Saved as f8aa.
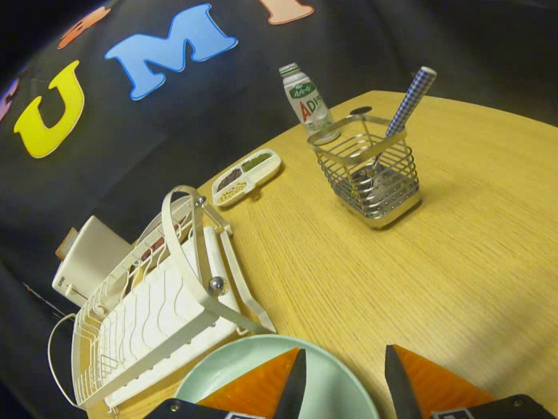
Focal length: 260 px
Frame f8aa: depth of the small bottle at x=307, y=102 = 44 cm
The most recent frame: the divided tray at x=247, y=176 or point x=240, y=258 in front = point x=240, y=258
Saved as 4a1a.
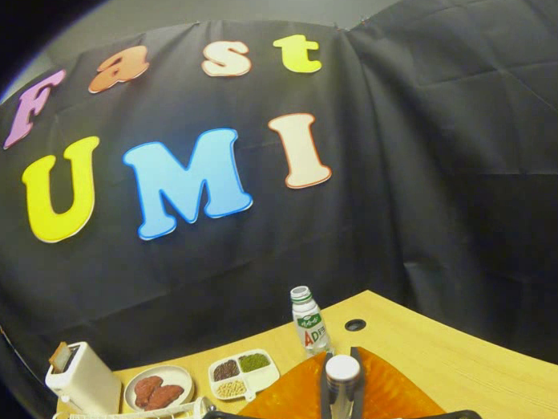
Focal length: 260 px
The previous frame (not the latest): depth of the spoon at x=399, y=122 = 19 cm
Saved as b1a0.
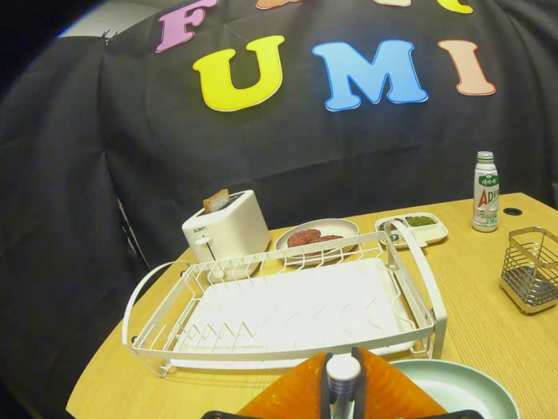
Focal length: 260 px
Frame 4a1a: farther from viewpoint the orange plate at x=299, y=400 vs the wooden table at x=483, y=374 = the wooden table
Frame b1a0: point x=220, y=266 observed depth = 52 cm
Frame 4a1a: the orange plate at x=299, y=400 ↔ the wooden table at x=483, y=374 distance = 44 cm
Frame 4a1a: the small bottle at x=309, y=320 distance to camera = 43 cm
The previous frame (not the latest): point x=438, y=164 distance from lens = 72 cm
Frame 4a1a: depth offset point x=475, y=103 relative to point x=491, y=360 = 28 cm
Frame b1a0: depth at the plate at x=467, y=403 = 12 cm
